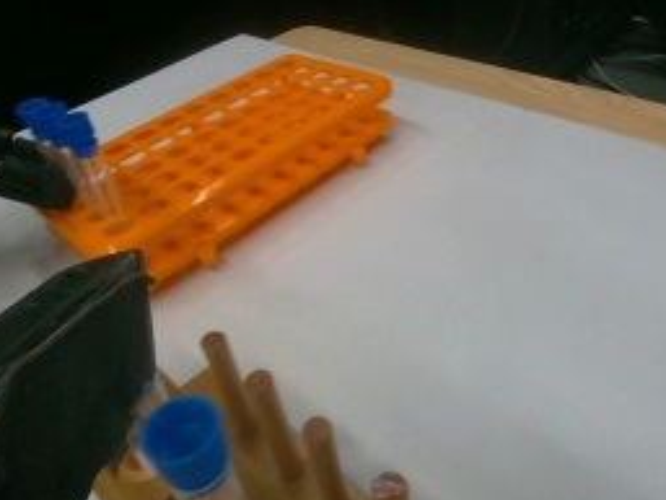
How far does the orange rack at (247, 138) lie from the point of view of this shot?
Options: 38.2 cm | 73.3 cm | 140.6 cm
38.2 cm
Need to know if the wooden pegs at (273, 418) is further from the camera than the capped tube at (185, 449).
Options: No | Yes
Yes
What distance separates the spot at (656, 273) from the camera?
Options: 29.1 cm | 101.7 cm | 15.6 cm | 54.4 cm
29.1 cm
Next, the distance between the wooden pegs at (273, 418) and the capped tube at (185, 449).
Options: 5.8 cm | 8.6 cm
8.6 cm
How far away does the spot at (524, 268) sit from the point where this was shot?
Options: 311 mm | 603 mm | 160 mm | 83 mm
311 mm
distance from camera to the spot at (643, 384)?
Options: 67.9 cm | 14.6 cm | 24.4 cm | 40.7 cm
24.4 cm
